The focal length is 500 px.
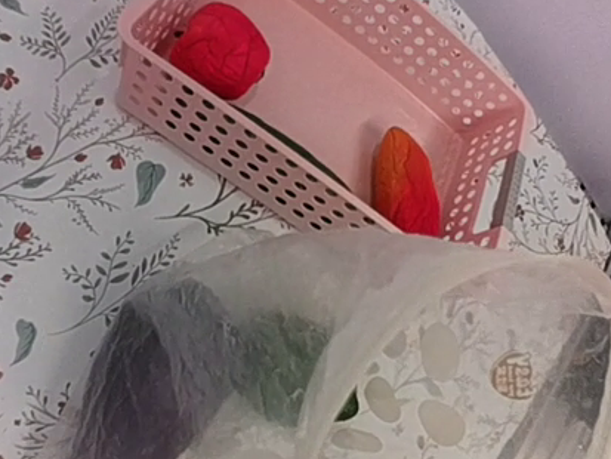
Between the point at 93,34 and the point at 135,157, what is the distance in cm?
10.5

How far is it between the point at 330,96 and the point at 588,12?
36.2cm

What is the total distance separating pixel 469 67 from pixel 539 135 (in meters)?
0.204

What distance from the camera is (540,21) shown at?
0.546 m

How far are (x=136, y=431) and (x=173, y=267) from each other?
0.106 metres

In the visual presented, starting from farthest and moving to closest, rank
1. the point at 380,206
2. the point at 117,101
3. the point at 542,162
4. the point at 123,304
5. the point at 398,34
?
the point at 542,162
the point at 398,34
the point at 380,206
the point at 117,101
the point at 123,304

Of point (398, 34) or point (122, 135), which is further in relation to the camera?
point (398, 34)

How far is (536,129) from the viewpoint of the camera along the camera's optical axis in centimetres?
55.8

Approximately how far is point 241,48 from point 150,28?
0.200 feet

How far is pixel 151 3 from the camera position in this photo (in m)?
0.265

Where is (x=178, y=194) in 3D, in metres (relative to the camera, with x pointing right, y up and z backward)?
(-0.085, 0.023, -0.330)

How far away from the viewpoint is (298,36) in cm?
41.6

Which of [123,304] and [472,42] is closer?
[123,304]

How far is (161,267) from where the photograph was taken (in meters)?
0.312

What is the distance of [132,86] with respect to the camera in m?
0.295

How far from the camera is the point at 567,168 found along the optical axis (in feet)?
1.873

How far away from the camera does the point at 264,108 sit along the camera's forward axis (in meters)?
0.378

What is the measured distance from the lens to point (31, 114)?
296 mm

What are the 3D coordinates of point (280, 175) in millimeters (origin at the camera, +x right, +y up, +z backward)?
(-15, 33, -310)

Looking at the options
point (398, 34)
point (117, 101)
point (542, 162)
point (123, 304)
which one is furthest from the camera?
point (542, 162)

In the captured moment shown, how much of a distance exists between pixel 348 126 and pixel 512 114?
152 millimetres

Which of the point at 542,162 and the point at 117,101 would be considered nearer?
the point at 117,101

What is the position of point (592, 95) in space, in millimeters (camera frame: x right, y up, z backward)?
(369, 173, -563)
